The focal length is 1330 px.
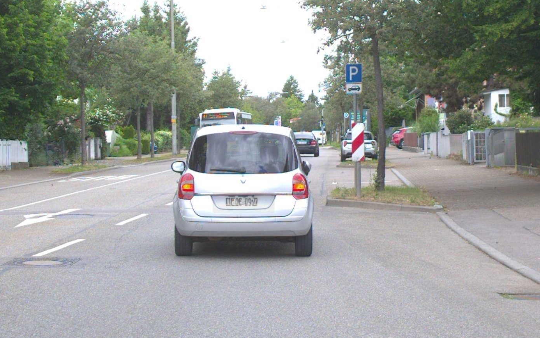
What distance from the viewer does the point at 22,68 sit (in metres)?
49.3

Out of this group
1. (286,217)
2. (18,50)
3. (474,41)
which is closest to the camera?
(286,217)

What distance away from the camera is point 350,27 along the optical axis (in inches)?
1077

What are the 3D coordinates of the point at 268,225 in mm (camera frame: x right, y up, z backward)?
(-21, -628, -14939)

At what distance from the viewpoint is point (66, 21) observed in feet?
170

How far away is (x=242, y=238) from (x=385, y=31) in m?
12.5

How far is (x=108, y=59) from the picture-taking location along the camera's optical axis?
178 feet

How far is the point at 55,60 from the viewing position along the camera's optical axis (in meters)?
48.6

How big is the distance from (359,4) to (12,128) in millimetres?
27087

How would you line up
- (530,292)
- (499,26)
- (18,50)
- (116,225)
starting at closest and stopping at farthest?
(530,292) → (116,225) → (499,26) → (18,50)

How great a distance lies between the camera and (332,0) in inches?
1016

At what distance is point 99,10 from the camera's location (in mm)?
53264

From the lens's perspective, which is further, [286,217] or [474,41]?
[474,41]

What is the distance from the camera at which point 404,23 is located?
26723 mm

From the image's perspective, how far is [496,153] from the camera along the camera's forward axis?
164ft

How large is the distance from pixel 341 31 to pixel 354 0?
63 cm

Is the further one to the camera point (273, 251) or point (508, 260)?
point (273, 251)

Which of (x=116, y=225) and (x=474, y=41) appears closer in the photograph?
(x=116, y=225)

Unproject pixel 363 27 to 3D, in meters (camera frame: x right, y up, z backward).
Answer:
(1.81, 2.72, -25.95)

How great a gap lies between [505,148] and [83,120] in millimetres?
26700

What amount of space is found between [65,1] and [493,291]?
50726mm

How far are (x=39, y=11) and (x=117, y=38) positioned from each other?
545 cm

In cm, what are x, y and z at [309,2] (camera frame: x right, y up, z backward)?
(83, 347, -2805)
